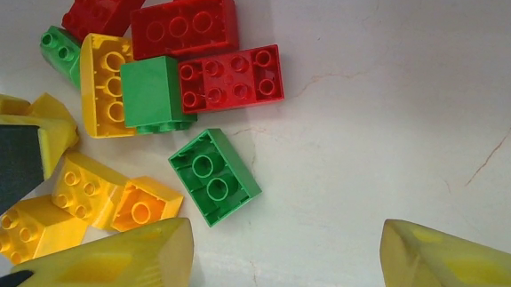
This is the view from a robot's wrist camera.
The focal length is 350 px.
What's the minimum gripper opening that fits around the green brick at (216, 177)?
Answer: 35 millimeters
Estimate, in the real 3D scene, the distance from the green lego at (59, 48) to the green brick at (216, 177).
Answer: 129 millimeters
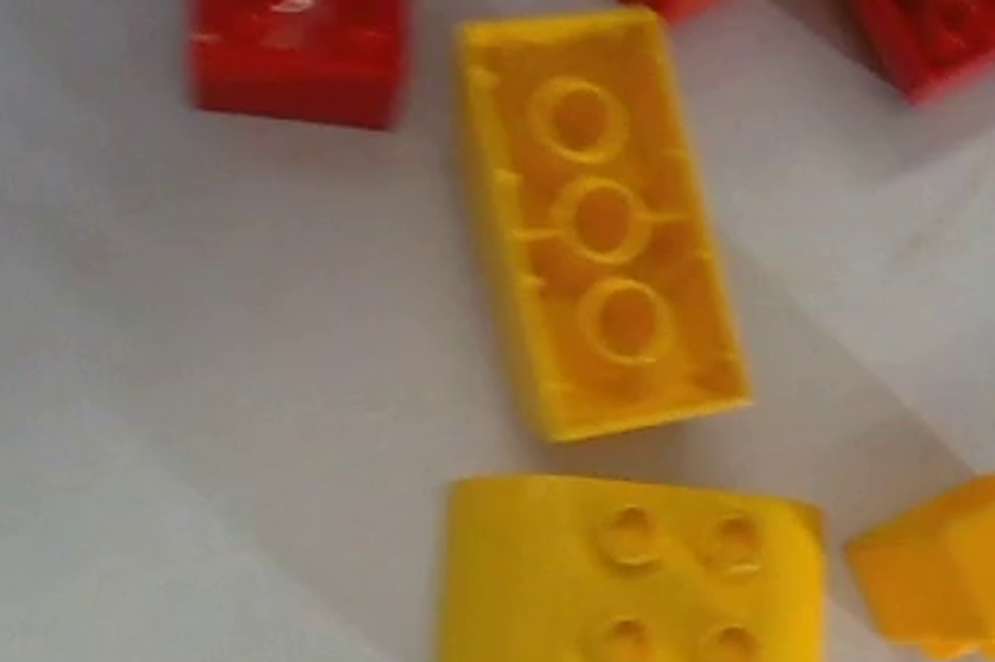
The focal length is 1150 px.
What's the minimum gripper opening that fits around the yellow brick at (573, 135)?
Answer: 34 millimeters
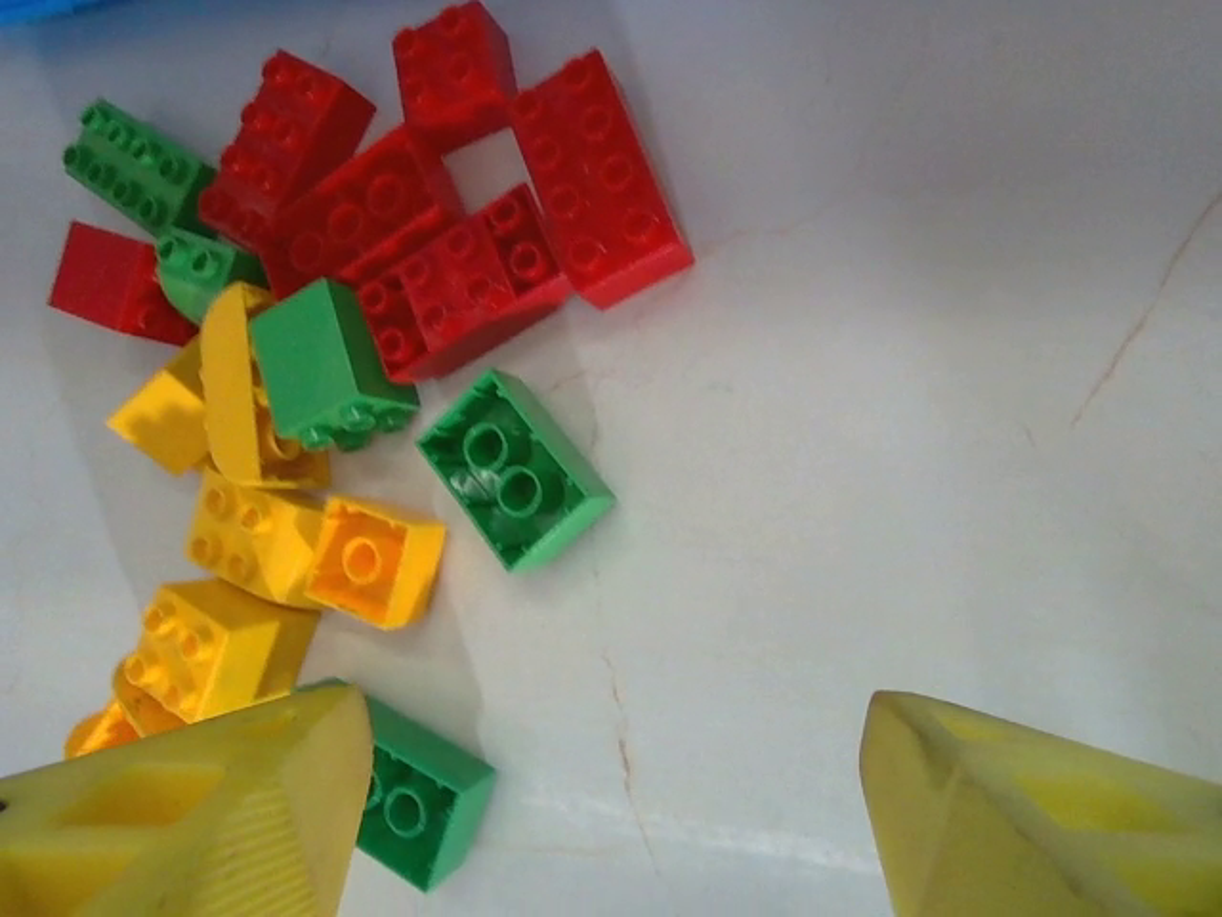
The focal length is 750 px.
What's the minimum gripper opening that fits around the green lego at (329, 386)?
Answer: 36 millimeters
